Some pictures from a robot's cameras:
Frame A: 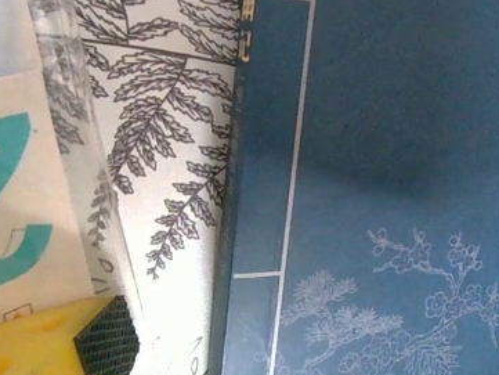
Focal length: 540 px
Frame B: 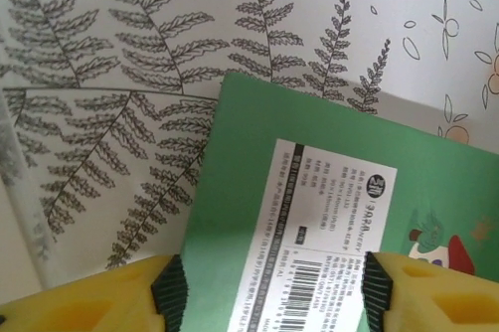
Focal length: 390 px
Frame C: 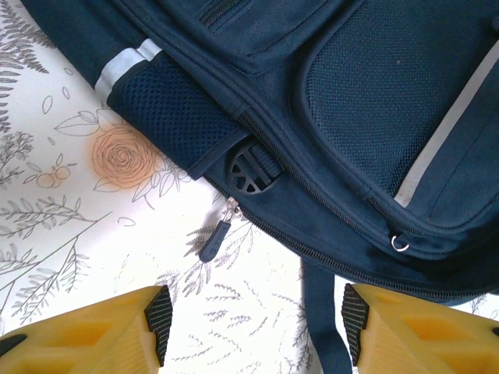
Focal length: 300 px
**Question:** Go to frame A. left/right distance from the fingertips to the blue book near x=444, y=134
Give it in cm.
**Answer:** right by 2.5 cm

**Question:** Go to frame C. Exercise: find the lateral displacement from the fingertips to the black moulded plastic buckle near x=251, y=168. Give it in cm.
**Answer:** left by 0.3 cm

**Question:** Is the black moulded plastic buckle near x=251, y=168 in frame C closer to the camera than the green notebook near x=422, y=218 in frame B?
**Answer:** no

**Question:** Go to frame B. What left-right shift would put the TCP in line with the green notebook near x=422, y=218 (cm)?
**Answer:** right by 4.7 cm

